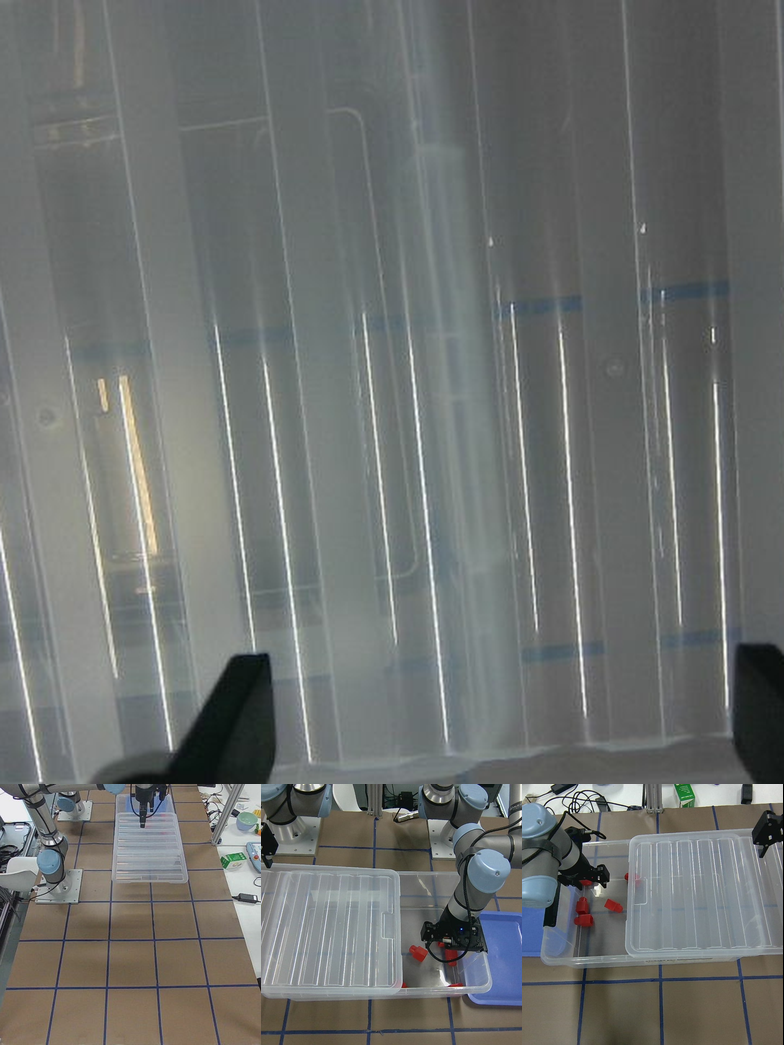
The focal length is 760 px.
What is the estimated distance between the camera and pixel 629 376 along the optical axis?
0.34 meters

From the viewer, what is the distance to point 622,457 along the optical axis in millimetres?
344

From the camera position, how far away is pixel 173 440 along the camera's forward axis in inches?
13.93

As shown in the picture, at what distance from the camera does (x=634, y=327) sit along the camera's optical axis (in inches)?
13.27

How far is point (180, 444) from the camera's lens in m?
0.35

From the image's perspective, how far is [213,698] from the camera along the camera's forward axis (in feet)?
0.42

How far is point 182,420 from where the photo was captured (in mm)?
353

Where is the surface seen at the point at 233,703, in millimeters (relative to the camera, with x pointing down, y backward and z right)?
(51, -127, -26)

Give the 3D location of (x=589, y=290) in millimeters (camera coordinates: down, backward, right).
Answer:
(-46, -338, 89)

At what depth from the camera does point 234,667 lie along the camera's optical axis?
140mm

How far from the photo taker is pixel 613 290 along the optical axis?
0.34 metres
